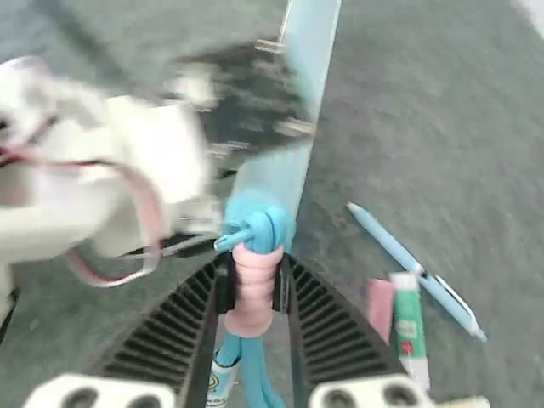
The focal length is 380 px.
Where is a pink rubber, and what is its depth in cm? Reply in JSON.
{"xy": [380, 309], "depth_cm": 27.8}
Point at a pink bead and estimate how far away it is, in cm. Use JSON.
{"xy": [253, 293], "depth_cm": 12.7}
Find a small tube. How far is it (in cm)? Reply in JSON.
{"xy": [409, 327], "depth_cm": 27.8}
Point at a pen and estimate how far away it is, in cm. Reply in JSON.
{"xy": [417, 263], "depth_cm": 29.9}
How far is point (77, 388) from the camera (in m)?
0.071
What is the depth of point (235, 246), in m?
0.125
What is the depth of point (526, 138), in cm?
35.7
